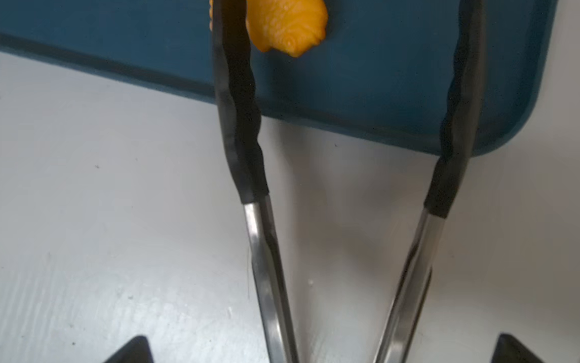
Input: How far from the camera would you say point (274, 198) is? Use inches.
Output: The depth is 6.7 inches.
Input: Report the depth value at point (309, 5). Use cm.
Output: Roughly 15.2 centimetres from the viewpoint.
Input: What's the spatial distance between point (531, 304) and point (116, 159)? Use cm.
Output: approx 21.4 centimetres
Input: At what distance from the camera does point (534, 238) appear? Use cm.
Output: 15.6 centimetres or so.
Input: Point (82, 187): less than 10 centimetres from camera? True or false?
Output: false
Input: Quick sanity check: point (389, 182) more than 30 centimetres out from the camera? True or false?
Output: false
